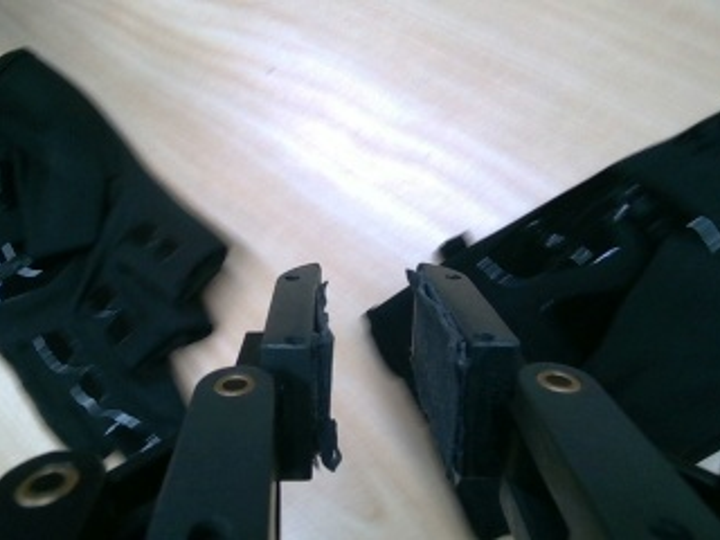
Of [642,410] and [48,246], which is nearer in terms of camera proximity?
[642,410]

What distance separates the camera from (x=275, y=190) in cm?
21.3

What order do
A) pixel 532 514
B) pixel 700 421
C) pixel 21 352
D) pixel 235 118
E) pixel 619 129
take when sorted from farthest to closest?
pixel 235 118, pixel 619 129, pixel 21 352, pixel 700 421, pixel 532 514

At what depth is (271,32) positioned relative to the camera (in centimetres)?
24.7

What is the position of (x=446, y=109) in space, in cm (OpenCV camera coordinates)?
(3.8, -7.2, 22.0)

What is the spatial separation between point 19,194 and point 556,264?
22.6 centimetres

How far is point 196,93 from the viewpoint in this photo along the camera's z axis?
0.238 metres

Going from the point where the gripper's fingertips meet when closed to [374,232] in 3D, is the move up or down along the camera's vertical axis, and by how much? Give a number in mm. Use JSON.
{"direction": "up", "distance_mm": 22}

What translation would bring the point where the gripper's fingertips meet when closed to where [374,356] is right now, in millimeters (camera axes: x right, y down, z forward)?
(4, 26, 71)

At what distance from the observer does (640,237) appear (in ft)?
0.573

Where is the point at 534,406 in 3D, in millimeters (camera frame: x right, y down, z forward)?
(23, 18, 66)

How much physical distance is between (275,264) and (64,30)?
0.649ft

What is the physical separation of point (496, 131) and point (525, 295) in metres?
0.078

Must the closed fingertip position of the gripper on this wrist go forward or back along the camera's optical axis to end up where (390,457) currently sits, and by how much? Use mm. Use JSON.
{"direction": "forward", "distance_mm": 58}

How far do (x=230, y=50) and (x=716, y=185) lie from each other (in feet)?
0.714

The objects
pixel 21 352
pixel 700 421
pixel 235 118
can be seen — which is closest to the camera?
pixel 700 421

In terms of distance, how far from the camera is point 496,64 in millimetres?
227

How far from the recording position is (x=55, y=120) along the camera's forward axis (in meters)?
0.223

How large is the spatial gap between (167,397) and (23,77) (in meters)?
0.188

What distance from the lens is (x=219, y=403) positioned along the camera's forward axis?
0.064 meters

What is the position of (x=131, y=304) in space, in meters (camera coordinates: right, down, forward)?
(-0.087, 0.013, 0.181)

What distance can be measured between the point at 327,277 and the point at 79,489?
0.482ft

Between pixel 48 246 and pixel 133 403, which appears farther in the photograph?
pixel 48 246

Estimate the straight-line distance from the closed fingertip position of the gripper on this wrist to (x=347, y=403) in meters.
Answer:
0.079

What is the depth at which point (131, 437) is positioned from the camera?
0.167 metres

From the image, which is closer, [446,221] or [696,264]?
[696,264]

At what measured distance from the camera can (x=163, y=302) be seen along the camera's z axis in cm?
17.7
